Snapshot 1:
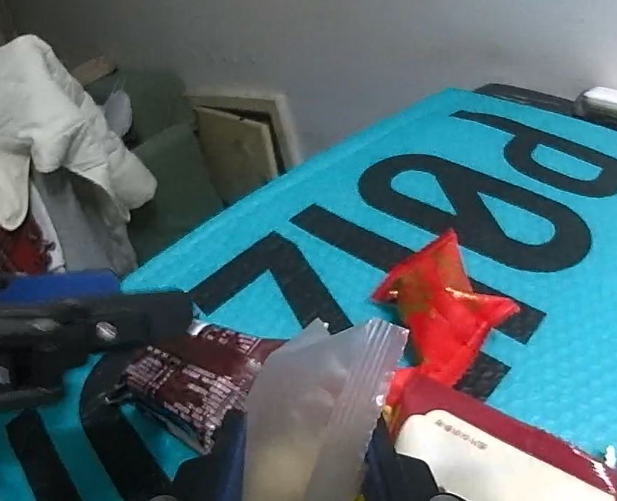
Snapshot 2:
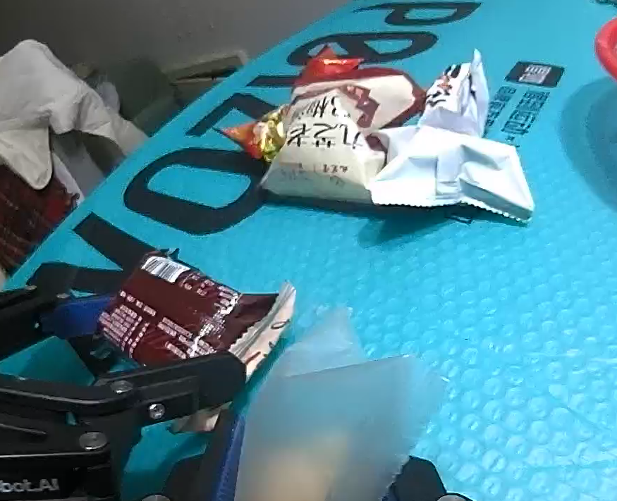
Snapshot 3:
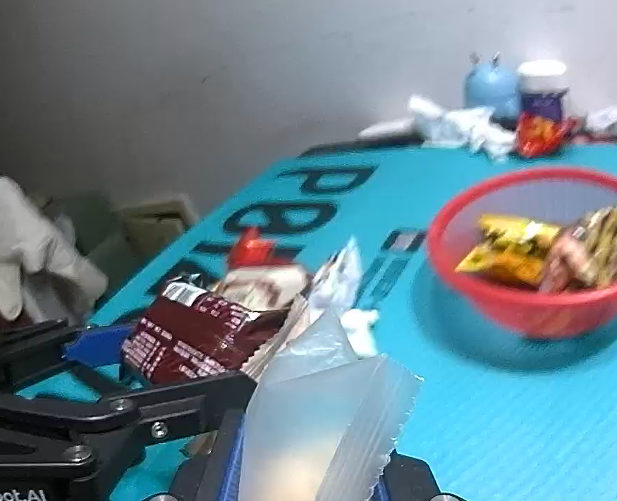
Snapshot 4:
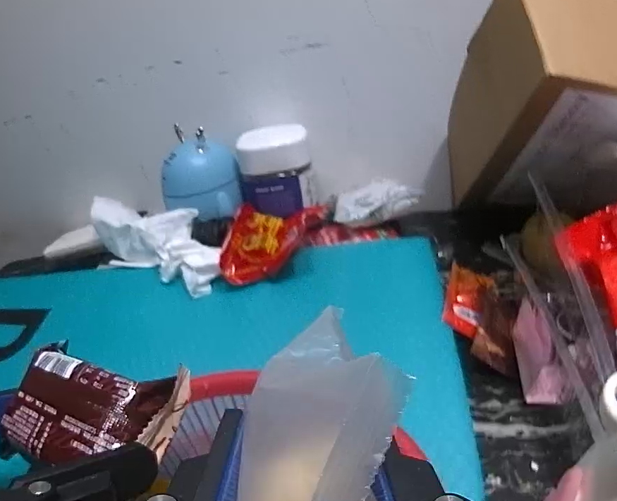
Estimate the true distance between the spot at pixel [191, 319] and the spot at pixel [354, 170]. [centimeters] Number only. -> 23.3
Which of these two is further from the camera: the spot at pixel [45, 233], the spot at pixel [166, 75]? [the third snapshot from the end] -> spot at pixel [166, 75]
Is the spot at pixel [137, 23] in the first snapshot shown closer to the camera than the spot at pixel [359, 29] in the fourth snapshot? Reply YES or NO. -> NO
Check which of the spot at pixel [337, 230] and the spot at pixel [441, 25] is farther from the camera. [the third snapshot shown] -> spot at pixel [441, 25]
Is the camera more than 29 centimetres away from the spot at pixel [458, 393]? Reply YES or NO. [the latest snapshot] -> NO
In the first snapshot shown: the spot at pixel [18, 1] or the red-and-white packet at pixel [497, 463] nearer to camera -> red-and-white packet at pixel [497, 463]
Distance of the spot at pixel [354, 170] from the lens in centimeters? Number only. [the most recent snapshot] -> 45.8
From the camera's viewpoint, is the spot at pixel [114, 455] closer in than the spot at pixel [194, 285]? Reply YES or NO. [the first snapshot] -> YES
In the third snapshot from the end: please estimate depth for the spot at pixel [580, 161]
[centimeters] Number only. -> 19.3
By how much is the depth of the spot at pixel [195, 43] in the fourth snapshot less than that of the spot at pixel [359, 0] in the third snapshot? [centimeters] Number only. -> 20.9
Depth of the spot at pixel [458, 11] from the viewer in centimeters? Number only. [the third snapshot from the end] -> 40.1
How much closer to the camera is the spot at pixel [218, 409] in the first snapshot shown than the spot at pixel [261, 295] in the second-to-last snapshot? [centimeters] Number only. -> 18.7
